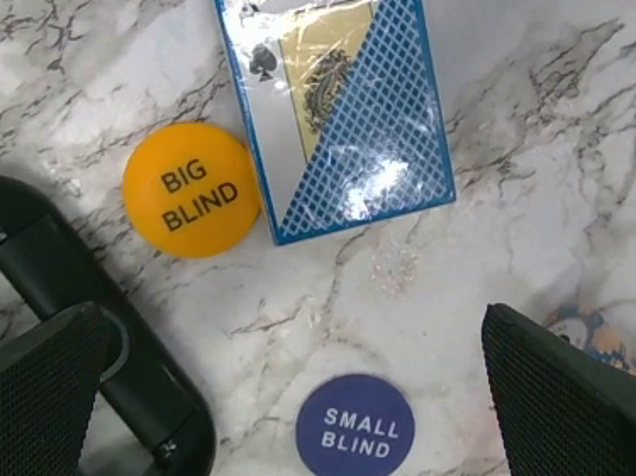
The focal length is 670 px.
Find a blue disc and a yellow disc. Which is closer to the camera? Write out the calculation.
Blue disc: pixel (357, 420), depth ≈ 26.4 cm
Yellow disc: pixel (190, 183), depth ≈ 23.6 cm
Comparison: 23.6 < 26.4
Answer: yellow disc
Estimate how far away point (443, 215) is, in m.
0.25
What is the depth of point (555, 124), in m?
0.25
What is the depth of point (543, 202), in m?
0.26
